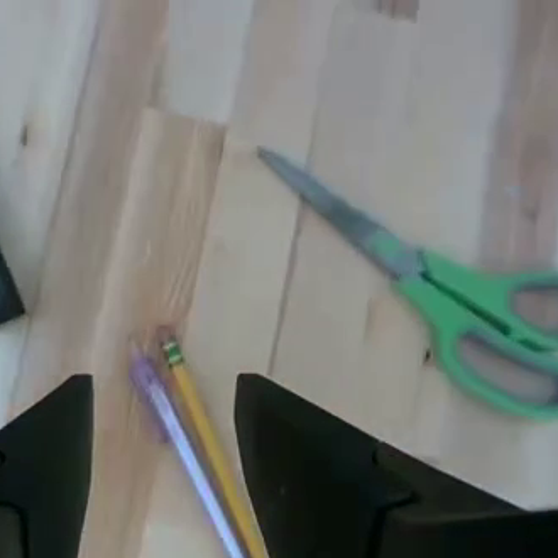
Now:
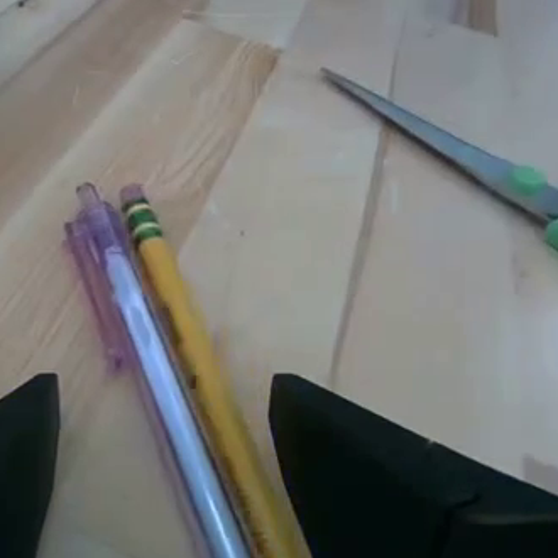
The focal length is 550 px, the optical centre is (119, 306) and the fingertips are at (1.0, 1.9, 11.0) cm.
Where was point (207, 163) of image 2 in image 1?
[185, 282]
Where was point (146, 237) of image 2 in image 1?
[175, 364]
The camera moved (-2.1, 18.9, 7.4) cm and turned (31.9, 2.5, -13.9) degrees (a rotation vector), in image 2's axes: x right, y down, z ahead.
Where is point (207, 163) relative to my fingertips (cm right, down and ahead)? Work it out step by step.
Same point in image 1: (185, 282)
Lens distortion: small
With the camera's turn undone = (185, 282) rotated by (-31.9, -2.5, 13.9) degrees = (131, 629)
Disparity in y = 629 − 163 = 466 px
Pixels from centre = 629 − 306 = 323 px
Depth = (focal length × move down − pixels from centre × move ahead) / disparity = (550 × 18.9 − 323 × 7.4) / 466 = (10395 − 2390.2) / 466 = 8004.8 / 466 = 17.2 cm
Right of the camera = (x − centre x) × depth / focal length = (207 − 119) × 17.2 / 550 = 2.8 cm
Down from the camera = (y − centre y) × depth / focal length = (163 − 306) × 17.2 / 550 = -4.5 cm
From the fingertips = (right, down, depth) − fingertips = (2.8, -4.5, 17.2) − (1.0, 1.9, 11.0) = (1.8, -6.4, 6.2) cm
Between the fingers? no
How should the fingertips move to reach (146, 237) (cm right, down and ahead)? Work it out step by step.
Same point in image 1: (175, 364)
Lens distortion: small
With the camera's turn undone = (175, 364) rotated by (-31.9, -2.5, 13.9) degrees = (98, 743)
Disparity in y = 743 − 237 = 506 px
Pixels from centre = 743 − 306 = 437 px
Depth = (focal length × move down − pixels from centre × move ahead) / disparity = (550 × 18.9 − 437 × 7.4) / 506 = (10395 − 3233.8) / 506 = 7161.2 / 506 = 14.2 cm
Right of the camera = (x − centre x) × depth / focal length = (146 − 119) × 14.2 / 550 = 0.7 cm
Down from the camera = (y − centre y) × depth / focal length = (237 − 306) × 14.2 / 550 = -1.8 cm
From the fingertips = (right, down, depth) − fingertips = (0.7, -1.8, 14.2) − (1.0, 1.9, 11.0) = (-0.3, -3.7, 3.2) cm
Between the fingers? no
